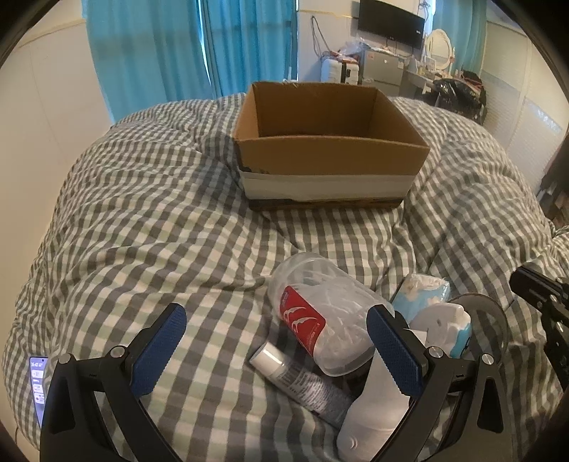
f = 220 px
Quick one: depth of the spot at (209, 60)?
154.3 cm
camera to the spot at (401, 352) distance pls
6.9 cm
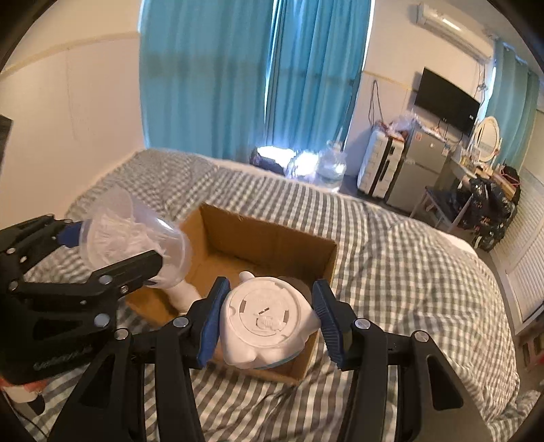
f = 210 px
Quick one: depth of the spot at (310, 163)?
181.8 cm
camera to the spot at (334, 78) distance pls
163.4 cm
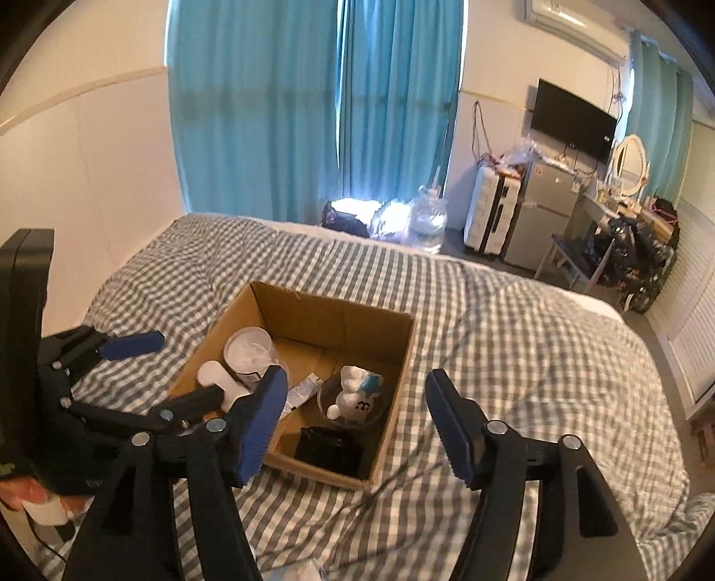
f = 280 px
Quick one: depth of the spot at (273, 242)?
60.5 cm
camera to the spot at (472, 219) distance pls
169.3 cm
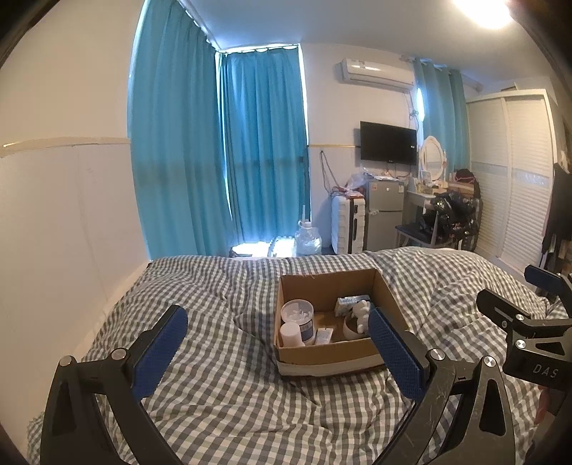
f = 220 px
Quick one: depth of the spot at (222, 375)?
28.1 cm
camera to the spot at (261, 420) distance pls
22.2 cm
